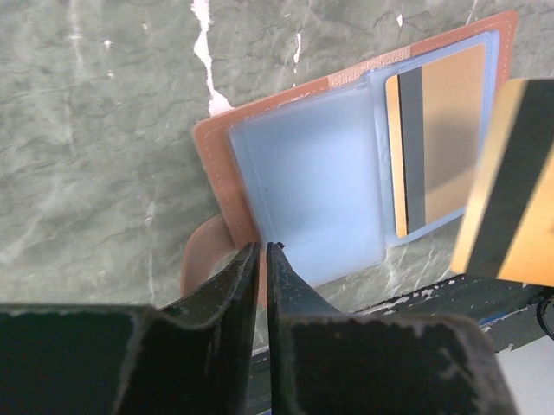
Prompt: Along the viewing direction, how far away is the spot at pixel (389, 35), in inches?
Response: 5.7 inches

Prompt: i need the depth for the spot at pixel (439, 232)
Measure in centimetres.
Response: 21.3 centimetres

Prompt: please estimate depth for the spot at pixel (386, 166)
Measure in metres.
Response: 0.162 metres

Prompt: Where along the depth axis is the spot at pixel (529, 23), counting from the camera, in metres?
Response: 0.168 metres

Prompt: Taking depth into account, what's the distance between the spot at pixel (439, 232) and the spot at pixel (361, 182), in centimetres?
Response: 8.5 centimetres

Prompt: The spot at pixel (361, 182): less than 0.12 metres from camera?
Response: no

